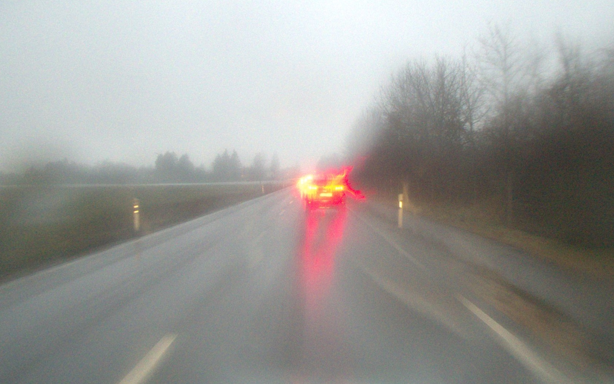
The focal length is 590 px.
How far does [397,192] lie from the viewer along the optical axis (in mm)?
19162

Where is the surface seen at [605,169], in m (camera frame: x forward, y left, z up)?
(14.91, -7.69, 0.54)

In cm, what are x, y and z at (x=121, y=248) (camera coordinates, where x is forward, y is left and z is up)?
(1473, 457, -132)

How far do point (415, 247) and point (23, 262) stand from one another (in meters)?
8.40

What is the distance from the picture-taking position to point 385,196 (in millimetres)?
19227

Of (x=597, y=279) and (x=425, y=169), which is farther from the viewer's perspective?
(x=425, y=169)

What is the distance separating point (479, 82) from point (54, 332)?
101 feet

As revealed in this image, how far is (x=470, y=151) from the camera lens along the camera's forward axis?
37811 millimetres

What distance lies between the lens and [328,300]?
7.41m

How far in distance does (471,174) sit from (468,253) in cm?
2325

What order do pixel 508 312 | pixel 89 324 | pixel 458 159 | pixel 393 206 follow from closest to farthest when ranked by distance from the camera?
pixel 89 324
pixel 508 312
pixel 393 206
pixel 458 159

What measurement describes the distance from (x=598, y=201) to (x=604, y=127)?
6.41ft

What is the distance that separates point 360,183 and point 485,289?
15731mm

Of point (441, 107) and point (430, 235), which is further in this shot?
point (441, 107)

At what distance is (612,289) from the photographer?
935 cm

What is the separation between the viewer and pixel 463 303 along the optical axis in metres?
7.51

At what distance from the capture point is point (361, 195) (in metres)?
24.6

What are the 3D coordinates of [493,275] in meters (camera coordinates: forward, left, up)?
(10.15, -3.23, -1.39)

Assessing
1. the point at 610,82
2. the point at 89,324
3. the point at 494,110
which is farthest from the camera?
the point at 494,110

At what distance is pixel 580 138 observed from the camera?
1874 cm

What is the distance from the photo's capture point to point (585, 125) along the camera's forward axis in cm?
1556

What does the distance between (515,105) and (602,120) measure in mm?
6092

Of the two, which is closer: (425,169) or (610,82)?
(610,82)
